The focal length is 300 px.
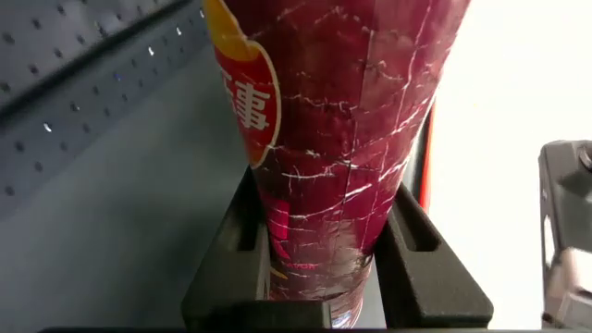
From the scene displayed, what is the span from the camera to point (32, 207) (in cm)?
22.8

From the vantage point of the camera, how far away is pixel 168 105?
0.990 feet

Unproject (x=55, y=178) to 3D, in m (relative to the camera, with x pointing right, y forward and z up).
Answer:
(-0.190, 0.246, -0.007)

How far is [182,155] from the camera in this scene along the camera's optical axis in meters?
0.269

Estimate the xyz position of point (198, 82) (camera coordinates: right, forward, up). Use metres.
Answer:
(-0.101, 0.329, 0.095)

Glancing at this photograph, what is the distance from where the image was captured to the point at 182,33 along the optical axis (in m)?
0.303

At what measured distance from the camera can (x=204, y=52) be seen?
13.44 inches

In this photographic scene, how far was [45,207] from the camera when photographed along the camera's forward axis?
0.231m

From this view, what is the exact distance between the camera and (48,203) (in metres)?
0.233

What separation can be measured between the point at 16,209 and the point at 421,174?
326 millimetres

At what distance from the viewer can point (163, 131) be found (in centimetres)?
28.3

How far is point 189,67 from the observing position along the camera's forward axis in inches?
13.18

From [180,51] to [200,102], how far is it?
0.177 feet

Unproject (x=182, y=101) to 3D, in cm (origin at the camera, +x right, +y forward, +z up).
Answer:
(-11.1, 30.9, 7.0)
